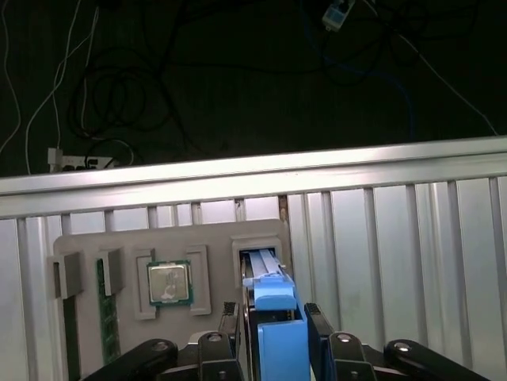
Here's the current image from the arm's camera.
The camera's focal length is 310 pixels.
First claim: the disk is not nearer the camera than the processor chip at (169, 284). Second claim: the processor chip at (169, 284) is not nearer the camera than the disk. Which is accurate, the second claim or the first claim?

the second claim

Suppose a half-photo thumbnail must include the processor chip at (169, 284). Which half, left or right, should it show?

left

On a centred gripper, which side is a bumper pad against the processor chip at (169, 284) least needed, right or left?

right

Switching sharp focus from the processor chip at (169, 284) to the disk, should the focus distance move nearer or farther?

nearer

